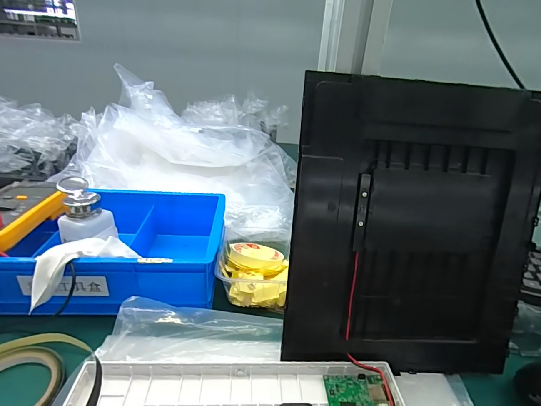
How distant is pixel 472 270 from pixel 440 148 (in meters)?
0.131

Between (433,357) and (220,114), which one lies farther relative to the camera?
(220,114)

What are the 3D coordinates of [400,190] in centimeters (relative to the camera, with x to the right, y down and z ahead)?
(12.4, -1.2, 30.8)

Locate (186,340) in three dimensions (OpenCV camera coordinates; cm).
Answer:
(-9.5, 15.6, 36.5)

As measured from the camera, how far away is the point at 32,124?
699 mm

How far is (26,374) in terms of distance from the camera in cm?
33.4

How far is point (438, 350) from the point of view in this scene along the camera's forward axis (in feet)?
1.147

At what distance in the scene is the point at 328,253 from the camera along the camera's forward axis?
12.12 inches

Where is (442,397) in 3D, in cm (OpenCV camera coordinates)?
(17.4, 19.7, 32.9)

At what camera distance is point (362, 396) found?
31.5 cm

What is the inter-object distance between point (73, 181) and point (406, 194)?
404 mm

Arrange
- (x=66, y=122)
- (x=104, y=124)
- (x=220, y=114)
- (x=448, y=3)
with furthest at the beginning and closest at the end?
(x=220, y=114) → (x=66, y=122) → (x=104, y=124) → (x=448, y=3)

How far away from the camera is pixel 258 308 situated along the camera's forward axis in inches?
16.83

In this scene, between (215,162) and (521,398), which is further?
(215,162)

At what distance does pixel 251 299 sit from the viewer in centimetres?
41.9

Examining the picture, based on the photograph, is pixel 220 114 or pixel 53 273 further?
pixel 220 114

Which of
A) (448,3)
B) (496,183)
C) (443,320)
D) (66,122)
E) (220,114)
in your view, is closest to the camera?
(496,183)

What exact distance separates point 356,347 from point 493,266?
0.161 m

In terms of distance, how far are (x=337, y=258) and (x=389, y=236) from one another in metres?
0.056

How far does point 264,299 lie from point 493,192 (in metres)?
0.280

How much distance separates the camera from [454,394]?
0.332 m

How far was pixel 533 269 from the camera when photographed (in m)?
0.407

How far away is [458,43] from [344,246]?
520 mm
